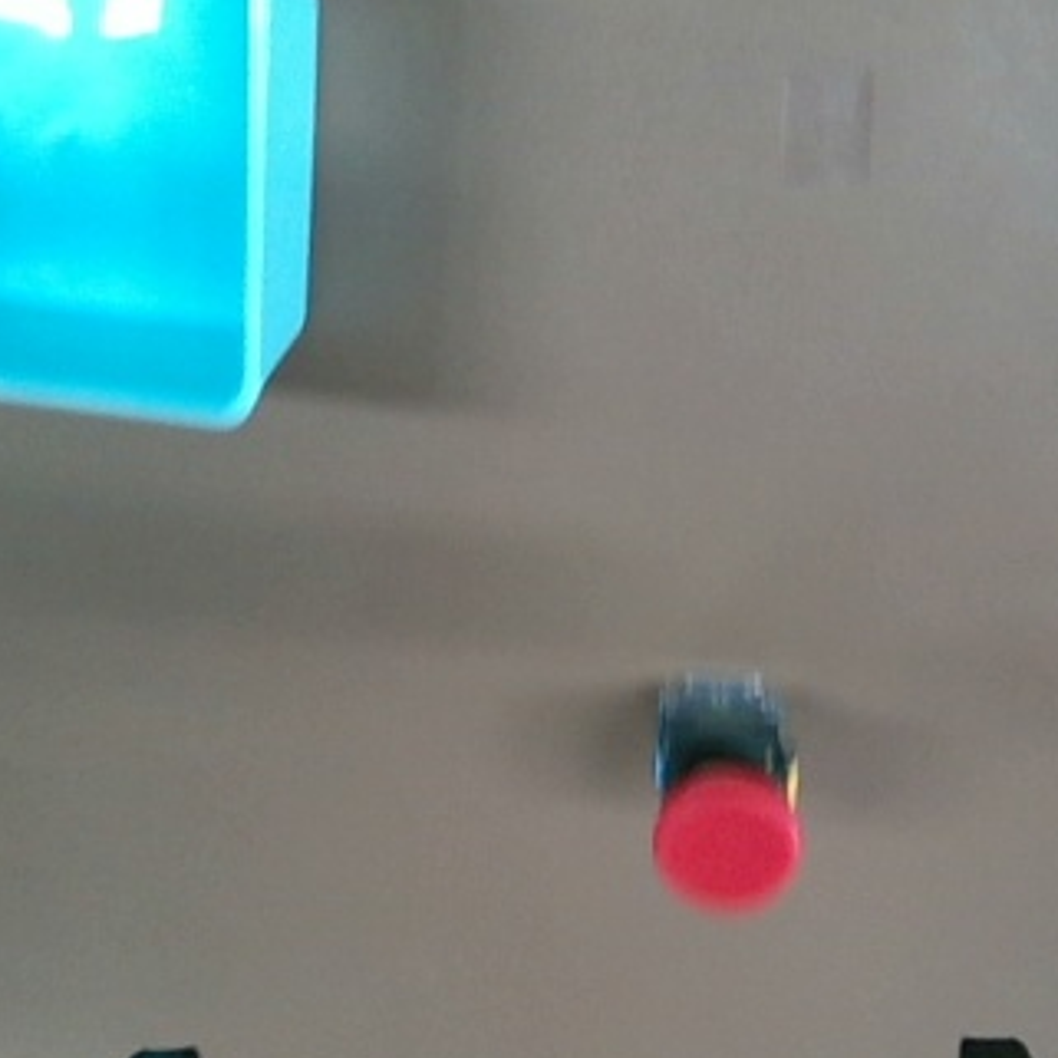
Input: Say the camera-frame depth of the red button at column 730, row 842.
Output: 339mm.
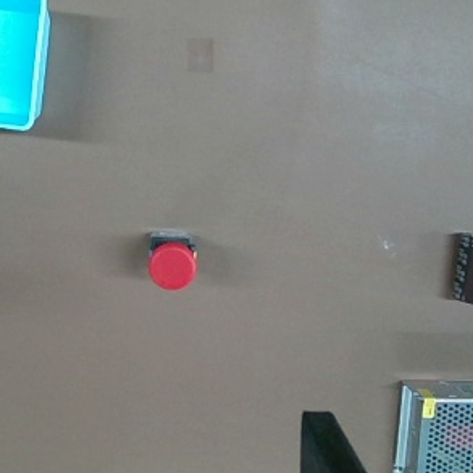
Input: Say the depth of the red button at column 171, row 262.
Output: 513mm.
